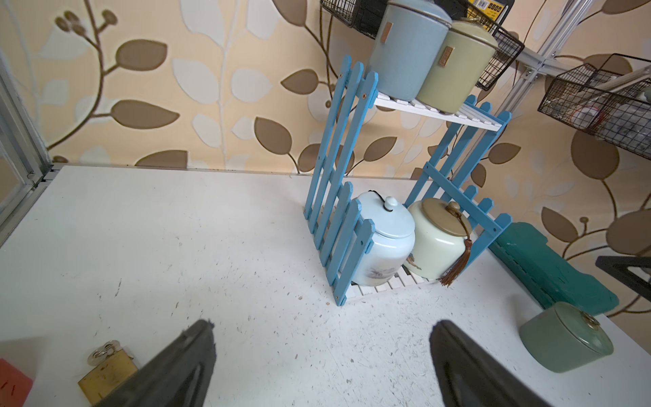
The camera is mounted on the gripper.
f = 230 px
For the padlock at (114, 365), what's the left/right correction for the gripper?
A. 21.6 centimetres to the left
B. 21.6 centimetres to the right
A. 21.6 centimetres to the left
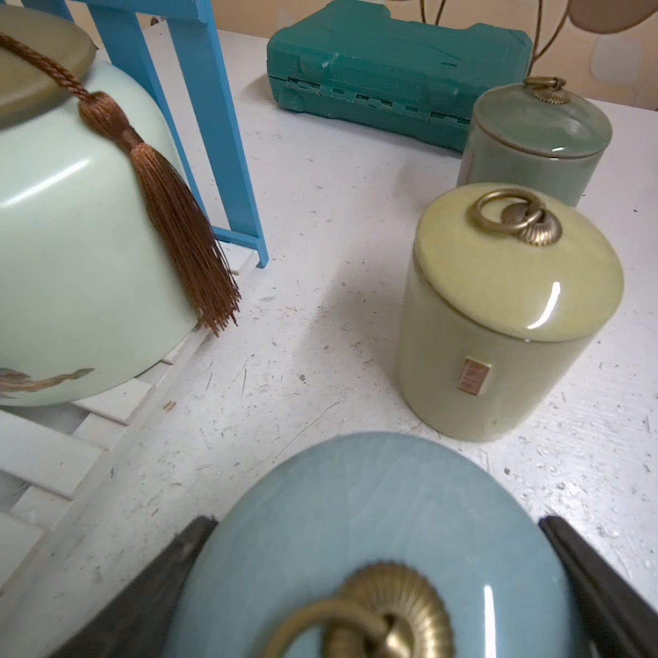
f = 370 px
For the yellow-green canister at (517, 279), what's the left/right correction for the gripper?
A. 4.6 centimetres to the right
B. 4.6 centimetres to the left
A. 4.6 centimetres to the right
